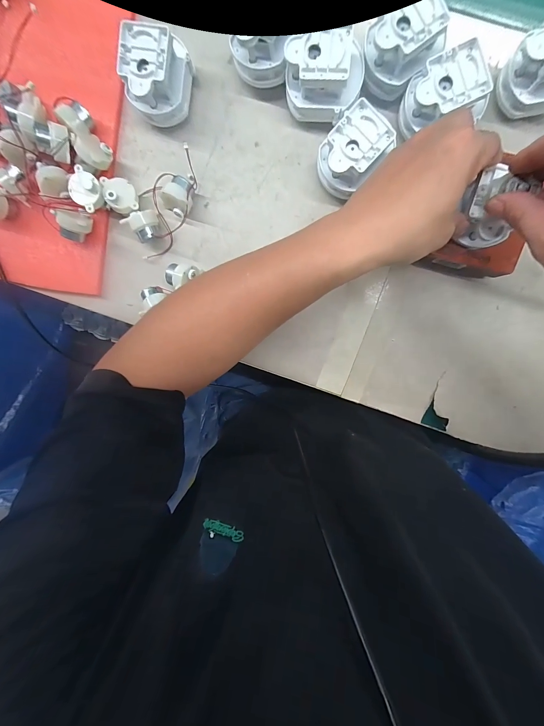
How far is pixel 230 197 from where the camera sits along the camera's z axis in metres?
0.299

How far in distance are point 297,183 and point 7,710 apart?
39.2 cm

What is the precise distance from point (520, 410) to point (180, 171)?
0.458m

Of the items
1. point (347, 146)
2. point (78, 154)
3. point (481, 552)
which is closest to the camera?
point (481, 552)

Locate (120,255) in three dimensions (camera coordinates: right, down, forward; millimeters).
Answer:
(-173, -122, 314)

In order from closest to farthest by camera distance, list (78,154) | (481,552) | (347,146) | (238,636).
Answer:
(238,636) < (481,552) < (347,146) < (78,154)

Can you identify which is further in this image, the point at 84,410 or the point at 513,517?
the point at 513,517

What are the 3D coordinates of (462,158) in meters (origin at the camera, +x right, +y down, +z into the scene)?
(0.117, -0.126, 0.170)

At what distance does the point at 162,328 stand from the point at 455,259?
0.922 ft

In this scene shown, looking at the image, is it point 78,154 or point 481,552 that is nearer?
point 481,552

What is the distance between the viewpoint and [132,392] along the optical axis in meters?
0.216

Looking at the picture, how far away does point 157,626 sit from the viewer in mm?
133

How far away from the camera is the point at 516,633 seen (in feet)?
0.521

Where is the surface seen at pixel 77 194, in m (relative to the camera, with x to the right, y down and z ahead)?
(-0.196, -0.170, 0.278)

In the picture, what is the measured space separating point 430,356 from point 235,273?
9.30 inches

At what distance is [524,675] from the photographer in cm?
14.4

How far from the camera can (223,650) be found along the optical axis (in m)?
0.133

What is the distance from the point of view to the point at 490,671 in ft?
0.468

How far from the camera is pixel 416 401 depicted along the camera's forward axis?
31.4cm

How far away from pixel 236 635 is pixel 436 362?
296 millimetres

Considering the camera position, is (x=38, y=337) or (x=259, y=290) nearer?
(x=259, y=290)

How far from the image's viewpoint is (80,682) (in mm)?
113

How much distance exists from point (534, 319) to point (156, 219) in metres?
0.415
